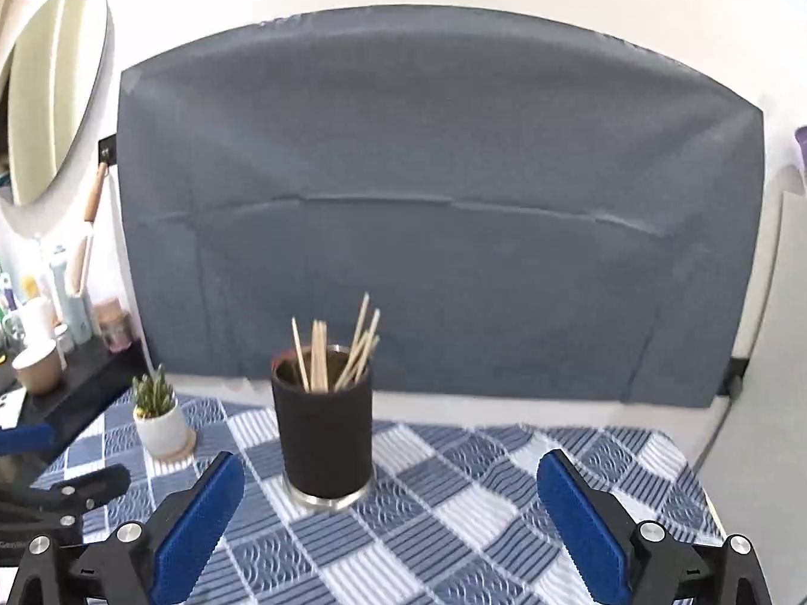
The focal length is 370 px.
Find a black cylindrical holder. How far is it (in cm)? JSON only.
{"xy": [325, 430], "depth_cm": 34.9}
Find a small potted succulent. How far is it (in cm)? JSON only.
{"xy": [158, 417], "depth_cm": 42.4}
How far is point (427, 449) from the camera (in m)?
0.495
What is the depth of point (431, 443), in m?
0.506
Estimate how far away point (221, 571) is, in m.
0.304
